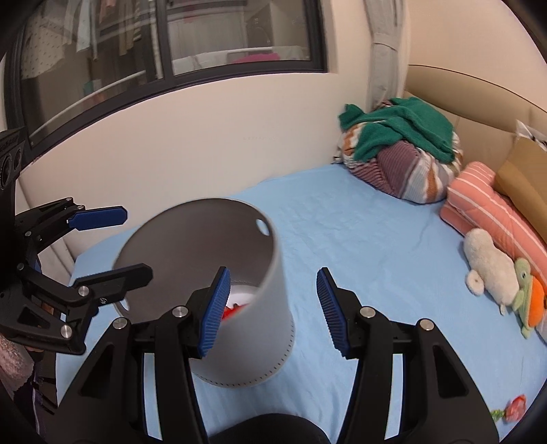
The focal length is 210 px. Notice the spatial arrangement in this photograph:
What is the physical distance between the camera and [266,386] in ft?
1.02

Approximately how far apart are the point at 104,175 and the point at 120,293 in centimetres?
83.3

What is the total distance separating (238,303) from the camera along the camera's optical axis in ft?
1.48

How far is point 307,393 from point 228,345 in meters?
0.25

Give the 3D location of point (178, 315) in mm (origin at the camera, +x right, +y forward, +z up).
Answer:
(-39, 74, -40)

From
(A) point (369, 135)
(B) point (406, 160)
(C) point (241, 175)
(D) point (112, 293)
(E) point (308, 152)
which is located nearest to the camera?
(D) point (112, 293)

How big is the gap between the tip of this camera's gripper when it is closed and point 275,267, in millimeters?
74

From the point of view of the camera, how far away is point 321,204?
2.541 feet

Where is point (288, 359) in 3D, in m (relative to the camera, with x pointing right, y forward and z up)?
(0.029, 0.355, -0.282)

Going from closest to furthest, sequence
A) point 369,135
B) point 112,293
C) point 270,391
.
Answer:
point 112,293
point 270,391
point 369,135

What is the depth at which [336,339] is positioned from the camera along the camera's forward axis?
0.08m

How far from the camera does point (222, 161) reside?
2.768 feet

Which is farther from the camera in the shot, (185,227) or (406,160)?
(406,160)

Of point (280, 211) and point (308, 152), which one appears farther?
point (308, 152)

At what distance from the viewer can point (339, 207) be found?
2.458 ft

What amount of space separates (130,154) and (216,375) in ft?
2.60

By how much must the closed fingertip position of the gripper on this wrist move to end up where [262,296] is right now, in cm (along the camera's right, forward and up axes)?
(-1.1, 5.2, -3.3)

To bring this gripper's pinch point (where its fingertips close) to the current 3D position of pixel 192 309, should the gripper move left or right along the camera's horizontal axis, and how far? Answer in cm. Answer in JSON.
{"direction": "left", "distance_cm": 3.6}

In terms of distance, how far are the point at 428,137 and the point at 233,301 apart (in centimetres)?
91.7

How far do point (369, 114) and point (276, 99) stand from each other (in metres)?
0.49

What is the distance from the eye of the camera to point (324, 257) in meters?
0.57

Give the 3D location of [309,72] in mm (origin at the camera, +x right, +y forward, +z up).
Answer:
(177, 844, 727)

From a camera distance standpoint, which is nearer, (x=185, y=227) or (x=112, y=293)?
(x=112, y=293)

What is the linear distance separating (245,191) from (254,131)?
262 mm

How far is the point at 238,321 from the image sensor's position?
0.544 ft

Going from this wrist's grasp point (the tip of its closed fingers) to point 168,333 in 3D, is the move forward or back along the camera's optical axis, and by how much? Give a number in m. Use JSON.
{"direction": "back", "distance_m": 0.066}

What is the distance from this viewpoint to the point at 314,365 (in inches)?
13.29
